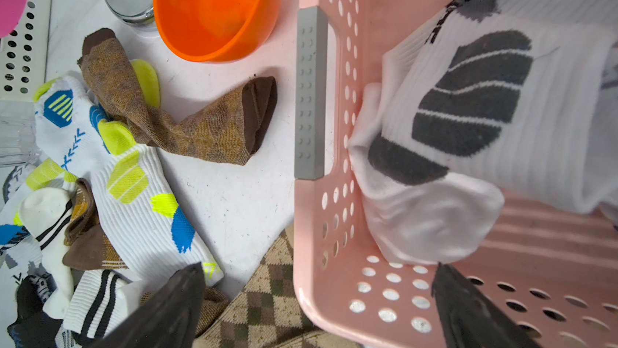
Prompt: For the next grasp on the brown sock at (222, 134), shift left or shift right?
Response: left

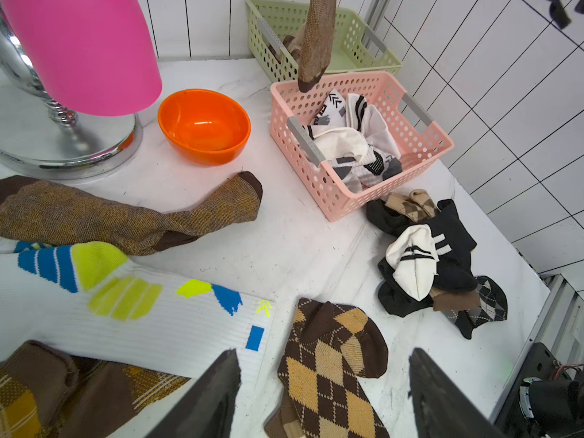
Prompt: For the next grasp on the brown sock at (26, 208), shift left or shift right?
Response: left

